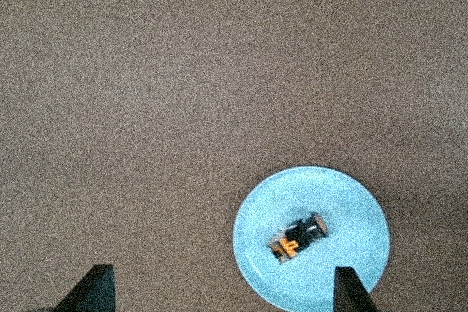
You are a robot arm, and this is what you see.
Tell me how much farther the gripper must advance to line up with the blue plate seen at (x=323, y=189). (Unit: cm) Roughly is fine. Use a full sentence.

For the fingertips to be even with the blue plate seen at (x=323, y=189), the arm must advance 28 cm.

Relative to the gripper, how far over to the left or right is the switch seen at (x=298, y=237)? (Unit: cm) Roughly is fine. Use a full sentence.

The lateral offset of the switch seen at (x=298, y=237) from the gripper fingertips is 7 cm to the right.

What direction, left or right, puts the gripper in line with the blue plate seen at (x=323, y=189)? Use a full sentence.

From the hand's current position, the blue plate seen at (x=323, y=189) is to the right.

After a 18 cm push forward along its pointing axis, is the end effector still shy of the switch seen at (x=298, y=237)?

Yes.

